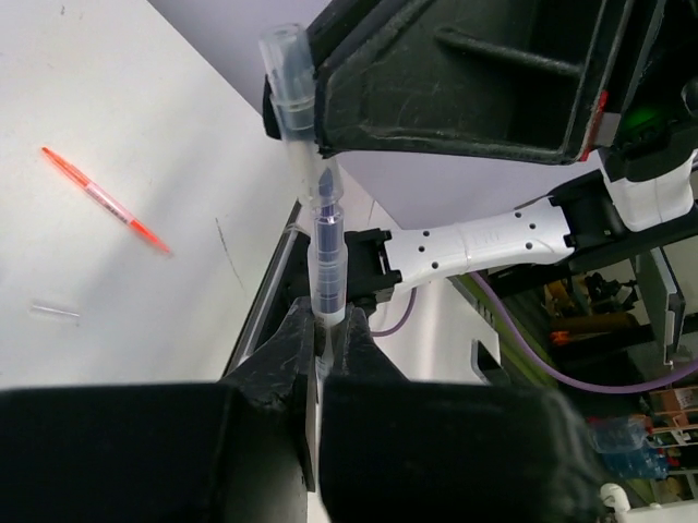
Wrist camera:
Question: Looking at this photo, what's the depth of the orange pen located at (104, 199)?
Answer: 40.1 cm

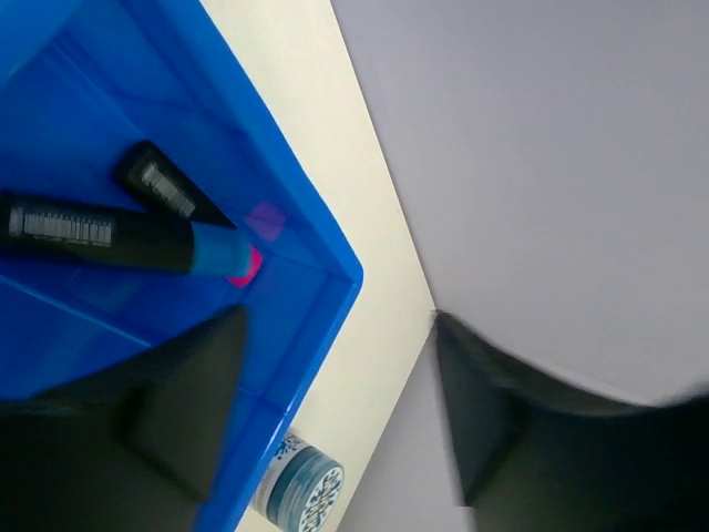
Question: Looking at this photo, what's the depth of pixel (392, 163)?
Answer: 42.6 cm

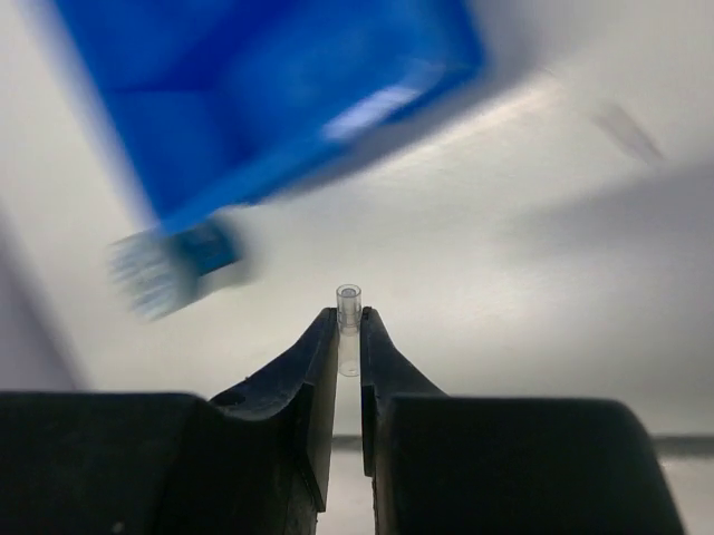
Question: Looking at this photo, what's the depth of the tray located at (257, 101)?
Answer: 30.2 cm

